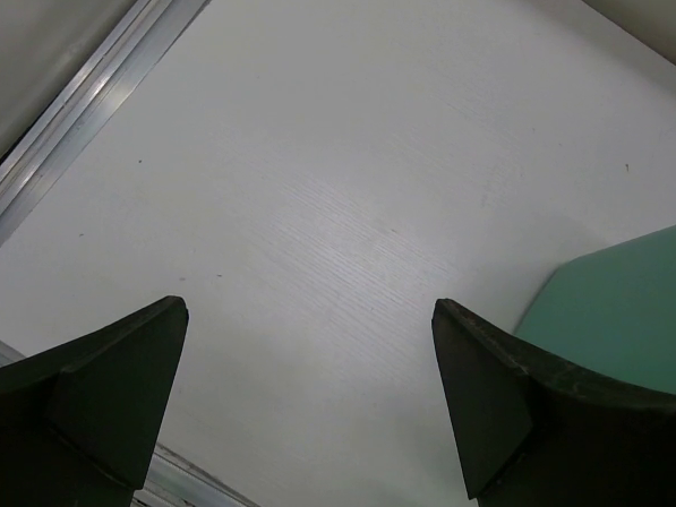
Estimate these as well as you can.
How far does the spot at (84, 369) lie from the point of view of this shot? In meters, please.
~0.085 m
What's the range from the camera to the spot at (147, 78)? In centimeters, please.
~45.1 cm
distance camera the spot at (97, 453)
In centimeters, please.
~9.0 cm
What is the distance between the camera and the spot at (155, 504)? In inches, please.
~15.3 in
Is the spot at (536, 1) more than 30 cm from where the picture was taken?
yes
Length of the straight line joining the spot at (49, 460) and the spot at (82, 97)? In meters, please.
~0.469 m
